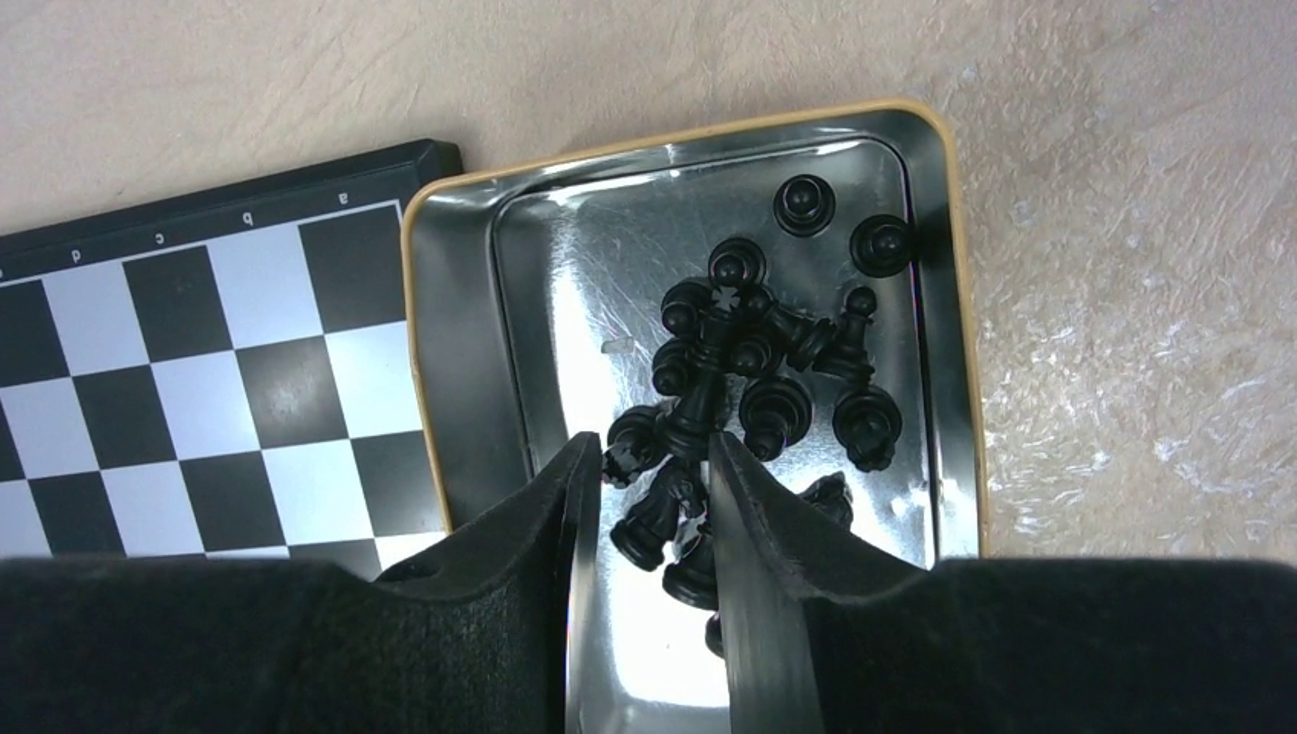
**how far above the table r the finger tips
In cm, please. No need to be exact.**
4

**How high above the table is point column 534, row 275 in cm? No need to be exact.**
0

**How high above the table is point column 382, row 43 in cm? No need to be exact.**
0

